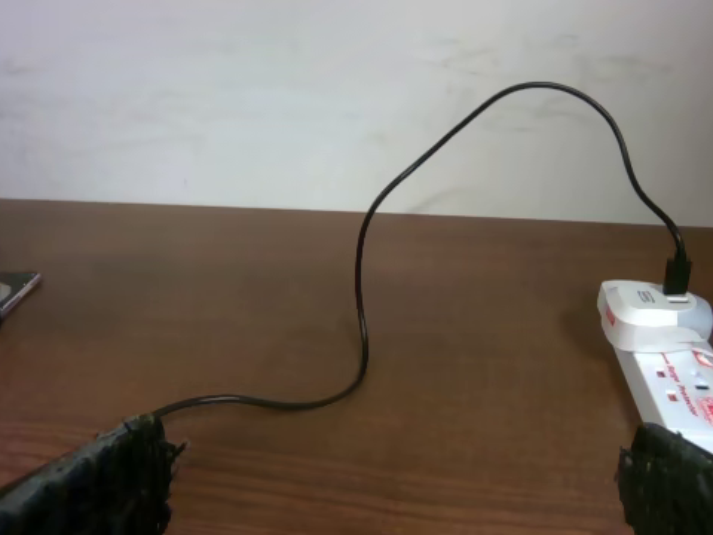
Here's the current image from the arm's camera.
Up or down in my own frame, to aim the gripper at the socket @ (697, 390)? down
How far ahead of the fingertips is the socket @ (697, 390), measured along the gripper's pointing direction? around 170 mm
